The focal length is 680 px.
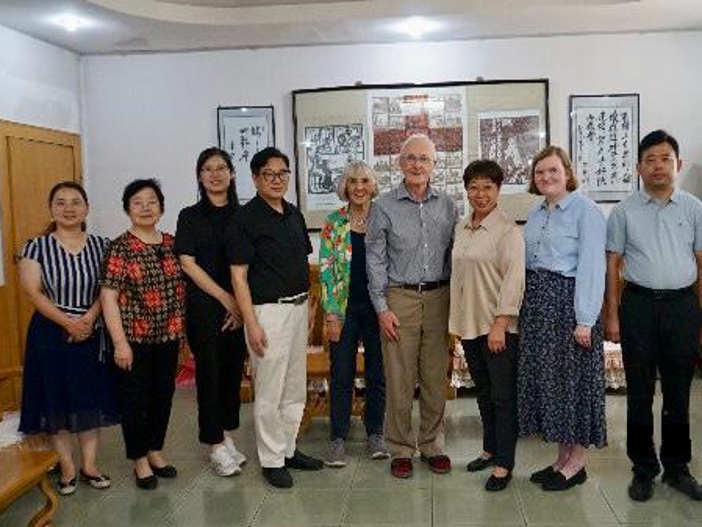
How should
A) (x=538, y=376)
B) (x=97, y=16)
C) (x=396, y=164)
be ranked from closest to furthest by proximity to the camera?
(x=538, y=376)
(x=97, y=16)
(x=396, y=164)

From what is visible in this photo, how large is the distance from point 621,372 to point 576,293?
1.94m

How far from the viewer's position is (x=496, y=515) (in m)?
2.63

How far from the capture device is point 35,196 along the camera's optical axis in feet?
15.7

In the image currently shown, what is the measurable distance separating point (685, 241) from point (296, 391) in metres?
1.77

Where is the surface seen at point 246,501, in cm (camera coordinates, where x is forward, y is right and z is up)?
(291, -44, -100)

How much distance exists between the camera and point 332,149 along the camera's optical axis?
5208 millimetres

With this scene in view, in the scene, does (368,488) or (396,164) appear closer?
(368,488)

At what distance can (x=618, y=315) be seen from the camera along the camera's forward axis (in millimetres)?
2759

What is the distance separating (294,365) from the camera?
3090mm

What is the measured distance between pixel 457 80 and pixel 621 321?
9.37 feet

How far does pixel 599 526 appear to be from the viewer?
248cm

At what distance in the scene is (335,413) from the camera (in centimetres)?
330

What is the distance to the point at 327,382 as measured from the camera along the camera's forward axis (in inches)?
155

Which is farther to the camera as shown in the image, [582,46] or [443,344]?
[582,46]

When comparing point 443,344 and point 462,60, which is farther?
point 462,60

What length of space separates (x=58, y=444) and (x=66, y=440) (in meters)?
0.04

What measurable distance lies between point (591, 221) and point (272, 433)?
1.65 metres

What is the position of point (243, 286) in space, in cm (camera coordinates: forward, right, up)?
(292, -45, -10)

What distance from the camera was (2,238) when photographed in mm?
4430

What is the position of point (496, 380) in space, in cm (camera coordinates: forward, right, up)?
(279, 60, -49)

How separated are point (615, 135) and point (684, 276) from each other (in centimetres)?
266

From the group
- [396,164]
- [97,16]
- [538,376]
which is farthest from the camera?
[396,164]
